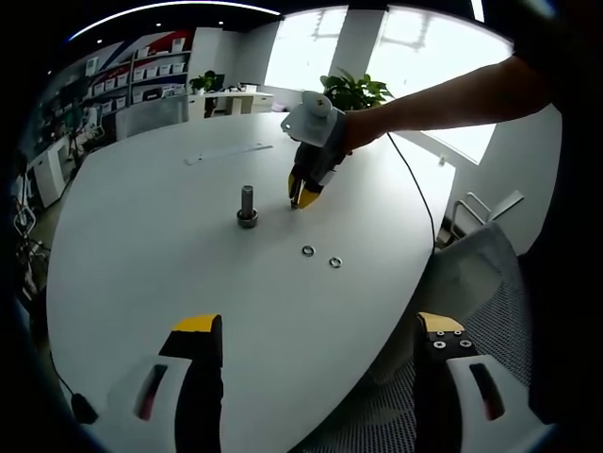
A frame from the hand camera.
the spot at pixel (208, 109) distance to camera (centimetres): 267.8
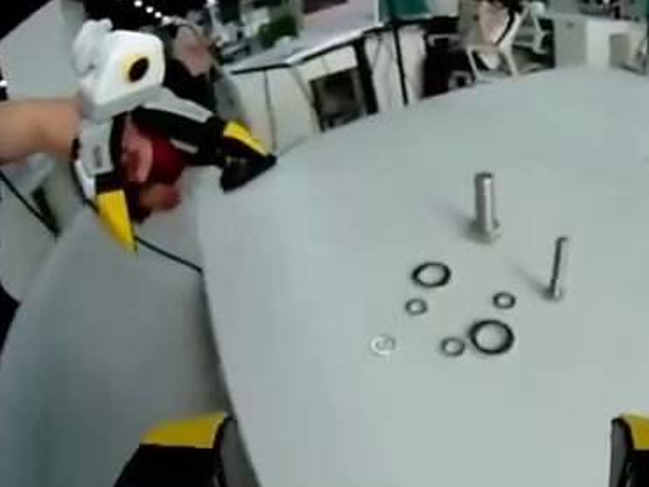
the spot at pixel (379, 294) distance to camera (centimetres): 32.5
